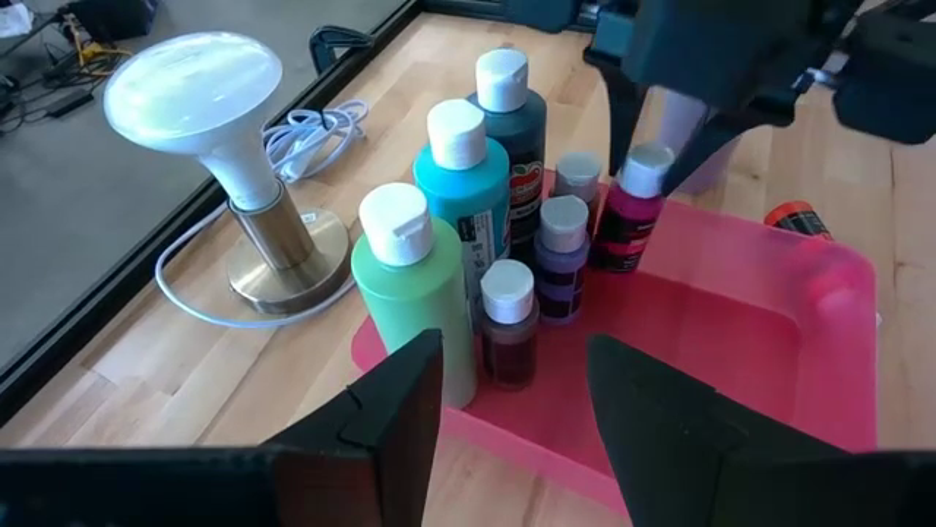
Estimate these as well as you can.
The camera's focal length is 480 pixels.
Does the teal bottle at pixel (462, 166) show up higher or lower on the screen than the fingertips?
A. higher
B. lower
A.
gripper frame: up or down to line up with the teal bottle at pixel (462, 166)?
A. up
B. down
A.
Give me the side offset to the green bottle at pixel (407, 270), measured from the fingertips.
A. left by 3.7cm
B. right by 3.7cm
A.
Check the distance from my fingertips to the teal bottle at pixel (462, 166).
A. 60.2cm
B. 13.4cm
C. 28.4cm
B.
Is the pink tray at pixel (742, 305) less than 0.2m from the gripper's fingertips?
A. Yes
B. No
B.
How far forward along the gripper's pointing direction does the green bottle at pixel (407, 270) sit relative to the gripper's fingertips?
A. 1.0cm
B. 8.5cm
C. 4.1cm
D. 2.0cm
B.
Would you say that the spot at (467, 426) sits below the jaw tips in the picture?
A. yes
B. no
A.
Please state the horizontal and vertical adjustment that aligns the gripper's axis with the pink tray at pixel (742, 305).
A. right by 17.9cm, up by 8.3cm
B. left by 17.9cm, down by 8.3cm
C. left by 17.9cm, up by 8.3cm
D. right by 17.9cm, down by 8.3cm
D.
